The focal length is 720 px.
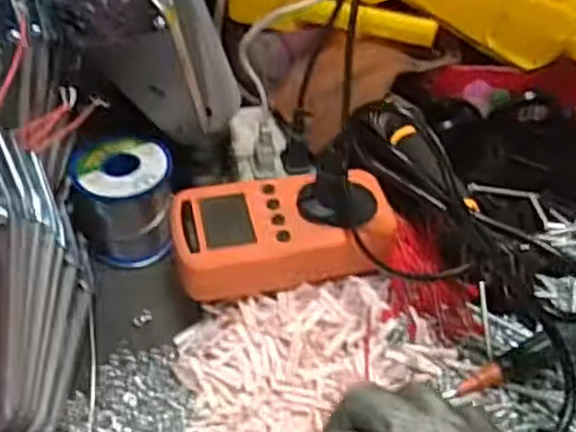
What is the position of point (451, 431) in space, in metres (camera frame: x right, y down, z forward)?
(0.061, 0.081, 0.279)

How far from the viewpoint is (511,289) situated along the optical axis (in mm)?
432

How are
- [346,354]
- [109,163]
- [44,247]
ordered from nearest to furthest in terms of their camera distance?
[44,247]
[346,354]
[109,163]

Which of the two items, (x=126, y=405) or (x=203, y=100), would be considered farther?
(x=203, y=100)

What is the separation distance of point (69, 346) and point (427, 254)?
0.220 metres

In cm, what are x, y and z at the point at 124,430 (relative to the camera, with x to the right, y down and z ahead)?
(-8.6, 11.4, 37.9)

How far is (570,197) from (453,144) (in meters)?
0.084

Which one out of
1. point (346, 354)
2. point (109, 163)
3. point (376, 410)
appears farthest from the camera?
point (109, 163)

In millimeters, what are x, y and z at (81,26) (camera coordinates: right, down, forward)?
(-124, -113, 422)

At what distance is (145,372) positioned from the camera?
1.361 feet

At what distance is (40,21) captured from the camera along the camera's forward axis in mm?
401

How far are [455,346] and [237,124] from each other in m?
0.231

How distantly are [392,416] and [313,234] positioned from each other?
0.142 meters

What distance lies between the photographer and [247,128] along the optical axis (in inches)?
21.10

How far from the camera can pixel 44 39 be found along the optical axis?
405 mm

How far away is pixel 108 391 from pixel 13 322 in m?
0.105

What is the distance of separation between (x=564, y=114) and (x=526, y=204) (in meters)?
0.108

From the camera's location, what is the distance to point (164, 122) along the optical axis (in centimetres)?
47.7

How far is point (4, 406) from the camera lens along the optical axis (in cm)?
31.1

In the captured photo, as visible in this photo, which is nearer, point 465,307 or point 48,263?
point 48,263

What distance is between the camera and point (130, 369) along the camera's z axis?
417 mm

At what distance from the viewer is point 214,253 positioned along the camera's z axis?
404mm

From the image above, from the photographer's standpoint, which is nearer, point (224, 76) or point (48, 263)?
point (48, 263)
